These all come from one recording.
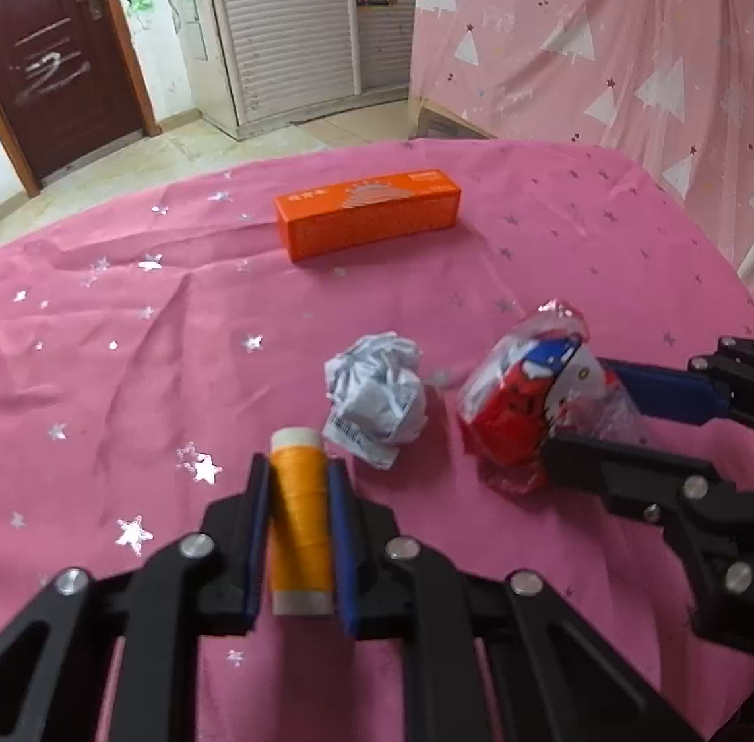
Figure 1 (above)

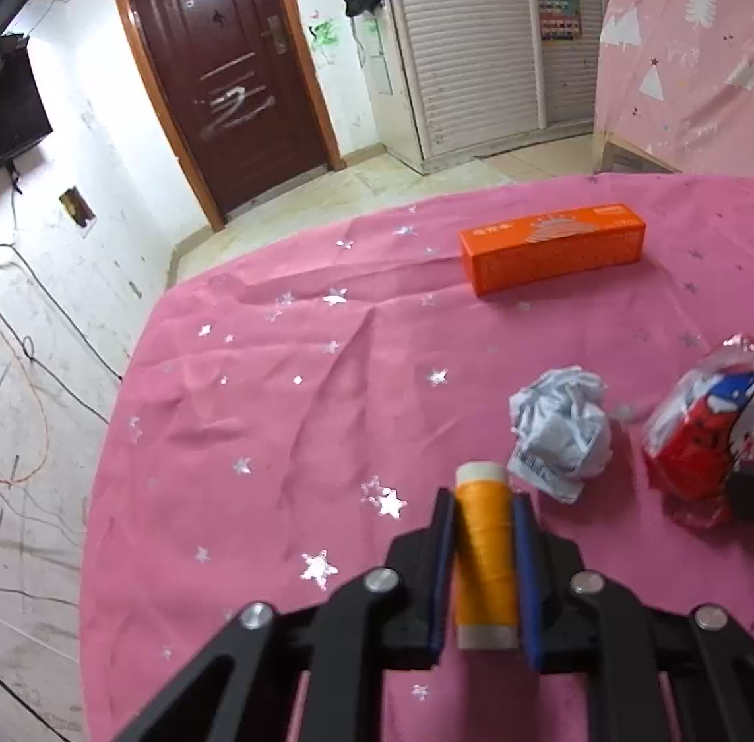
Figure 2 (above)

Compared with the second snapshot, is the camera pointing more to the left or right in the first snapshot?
right
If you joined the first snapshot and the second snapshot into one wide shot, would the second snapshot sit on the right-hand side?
no
